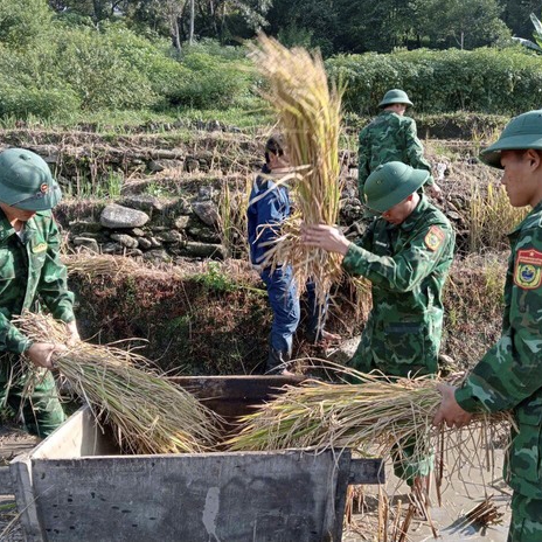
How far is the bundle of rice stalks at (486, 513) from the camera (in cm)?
320.2
